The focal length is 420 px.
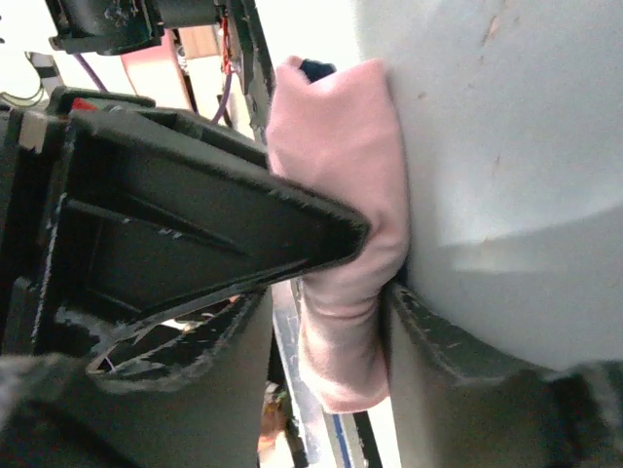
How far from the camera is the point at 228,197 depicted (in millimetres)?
119

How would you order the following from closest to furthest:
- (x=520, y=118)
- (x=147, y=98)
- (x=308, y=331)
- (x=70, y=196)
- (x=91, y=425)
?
(x=91, y=425), (x=520, y=118), (x=70, y=196), (x=308, y=331), (x=147, y=98)

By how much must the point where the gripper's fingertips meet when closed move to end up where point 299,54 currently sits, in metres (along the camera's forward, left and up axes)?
(0.058, 0.012, 0.106)

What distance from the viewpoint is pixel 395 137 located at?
0.372 feet

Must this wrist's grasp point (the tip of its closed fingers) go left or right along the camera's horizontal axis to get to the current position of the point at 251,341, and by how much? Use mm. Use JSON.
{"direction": "left", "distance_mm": 21}

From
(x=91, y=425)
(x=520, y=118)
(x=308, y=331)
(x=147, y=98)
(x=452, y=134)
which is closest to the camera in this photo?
(x=91, y=425)

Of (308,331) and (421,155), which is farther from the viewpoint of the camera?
(308,331)

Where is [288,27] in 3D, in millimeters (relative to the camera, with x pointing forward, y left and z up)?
(217, 12, 107)

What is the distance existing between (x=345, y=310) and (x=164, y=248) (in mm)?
57

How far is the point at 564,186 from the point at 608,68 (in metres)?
0.018

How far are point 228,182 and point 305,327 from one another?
5.5 cm

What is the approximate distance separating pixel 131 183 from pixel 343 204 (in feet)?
0.199

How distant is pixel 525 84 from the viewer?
6.6cm

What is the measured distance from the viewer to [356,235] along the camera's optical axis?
0.117 m

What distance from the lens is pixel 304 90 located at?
11.7 cm

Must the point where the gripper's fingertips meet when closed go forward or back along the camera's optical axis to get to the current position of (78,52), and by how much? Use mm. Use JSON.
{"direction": "forward", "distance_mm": 211}

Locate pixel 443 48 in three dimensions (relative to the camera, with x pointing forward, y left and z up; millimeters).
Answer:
(86, -28, 39)

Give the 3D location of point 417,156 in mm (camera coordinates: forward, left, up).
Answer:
(108, -28, 20)

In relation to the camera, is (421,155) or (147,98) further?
(147,98)

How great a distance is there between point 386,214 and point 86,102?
9.2 centimetres

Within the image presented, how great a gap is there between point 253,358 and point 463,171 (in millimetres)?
68

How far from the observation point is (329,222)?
11.7 cm

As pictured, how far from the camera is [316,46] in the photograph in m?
0.175

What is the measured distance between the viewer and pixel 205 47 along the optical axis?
663 mm

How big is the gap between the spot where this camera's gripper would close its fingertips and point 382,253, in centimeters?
3.4

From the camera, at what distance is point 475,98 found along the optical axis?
7.9cm

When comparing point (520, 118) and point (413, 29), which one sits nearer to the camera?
point (520, 118)
